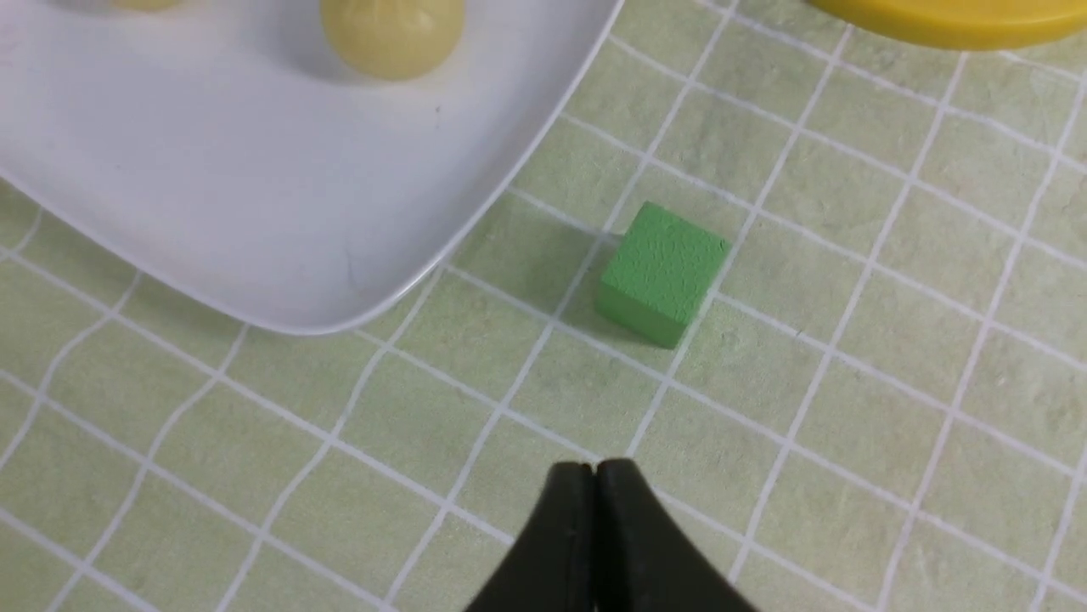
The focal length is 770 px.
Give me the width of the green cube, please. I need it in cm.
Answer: 3.4 cm
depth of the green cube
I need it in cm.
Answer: 26.2 cm
